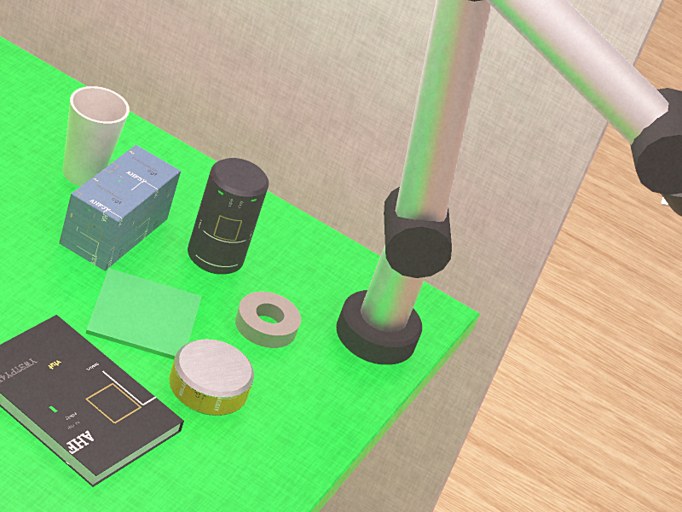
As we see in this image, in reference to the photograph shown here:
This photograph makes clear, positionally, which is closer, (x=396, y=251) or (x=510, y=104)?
(x=396, y=251)

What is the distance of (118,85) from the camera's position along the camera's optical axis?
102.39 inches

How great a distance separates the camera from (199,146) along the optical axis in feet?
8.473

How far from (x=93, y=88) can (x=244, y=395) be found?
0.431 m

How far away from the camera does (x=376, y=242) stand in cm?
251.6

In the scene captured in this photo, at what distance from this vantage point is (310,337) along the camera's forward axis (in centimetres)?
211.6

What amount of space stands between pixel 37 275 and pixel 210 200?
0.204 m

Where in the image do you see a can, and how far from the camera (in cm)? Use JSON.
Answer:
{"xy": [228, 216], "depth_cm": 209.5}

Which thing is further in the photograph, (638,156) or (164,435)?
(164,435)

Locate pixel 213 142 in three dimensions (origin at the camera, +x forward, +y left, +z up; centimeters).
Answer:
(256.8, 17.1, 15.3)

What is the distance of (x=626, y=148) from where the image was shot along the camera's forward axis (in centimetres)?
378.0

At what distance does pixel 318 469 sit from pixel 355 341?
0.620ft

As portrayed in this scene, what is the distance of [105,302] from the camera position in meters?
2.057

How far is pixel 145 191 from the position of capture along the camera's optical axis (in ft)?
6.923

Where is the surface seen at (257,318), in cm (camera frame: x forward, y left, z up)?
(208.5, 9.1, -6.8)

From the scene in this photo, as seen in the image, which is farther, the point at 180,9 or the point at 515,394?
the point at 515,394

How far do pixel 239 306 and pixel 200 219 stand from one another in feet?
0.360

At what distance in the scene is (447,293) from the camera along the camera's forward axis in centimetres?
249.9
